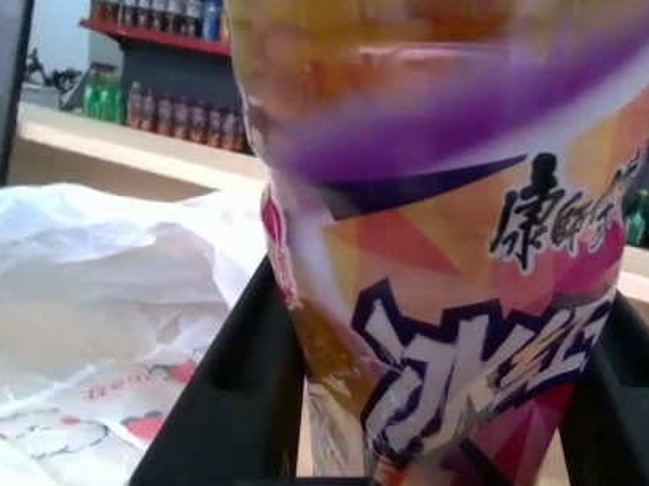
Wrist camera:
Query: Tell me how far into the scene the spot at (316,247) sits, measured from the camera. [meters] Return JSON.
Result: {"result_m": 0.071}
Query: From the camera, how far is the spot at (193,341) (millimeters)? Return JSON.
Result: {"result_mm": 535}
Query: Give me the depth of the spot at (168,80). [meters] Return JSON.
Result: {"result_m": 2.115}
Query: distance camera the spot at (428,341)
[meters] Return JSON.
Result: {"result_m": 0.071}
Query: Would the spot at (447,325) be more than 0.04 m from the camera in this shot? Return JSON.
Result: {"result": true}
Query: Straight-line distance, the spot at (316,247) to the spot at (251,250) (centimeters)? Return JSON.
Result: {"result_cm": 33.9}
